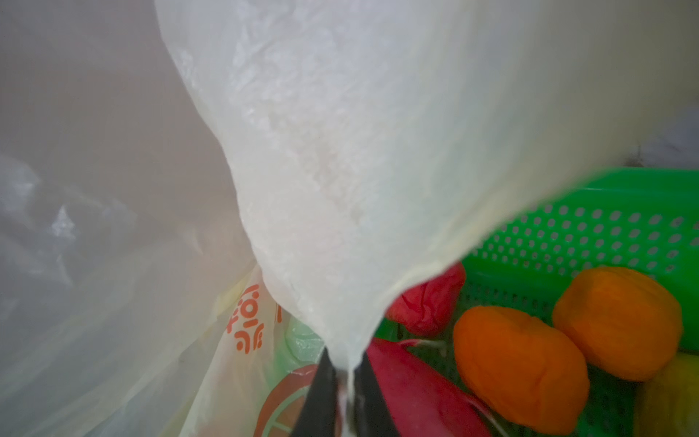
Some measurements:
the red dragon fruit at (416, 401) ↔ the surface at (497, 340) distance:
55 millimeters
the red dragon fruit at (416, 401) camera depth:
127 millimeters
closer one (the surface at (562, 391), the surface at (457, 372)):
the surface at (562, 391)
distance from camera to the surface at (484, 362):
137 millimeters
nearer to lens (the surface at (348, 386) / the surface at (549, 210)):
the surface at (348, 386)
